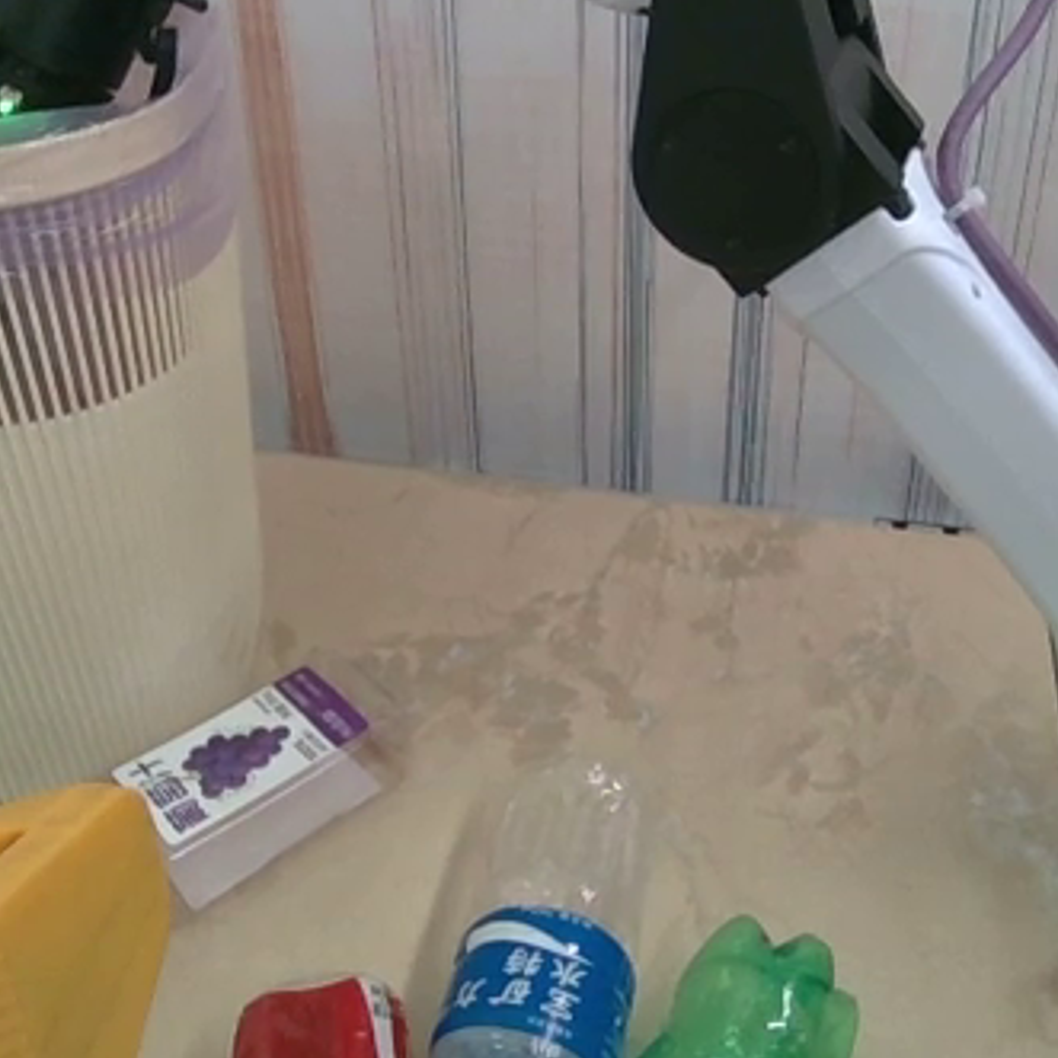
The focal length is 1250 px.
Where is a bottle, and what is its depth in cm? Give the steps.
Location: (525, 1043)
Edges: (463, 943), (629, 973)
Apparent size = sqrt((629 - 463)^2 + (973 - 943)^2) = 169 px
Actual size: about 5.7 cm
Distance from the camera = focal length * actual size / apparent size = 1250 * 5.7 / 169 = 42.2 cm
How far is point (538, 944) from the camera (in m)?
0.412
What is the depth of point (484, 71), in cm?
71.5
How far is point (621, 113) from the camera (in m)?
0.710
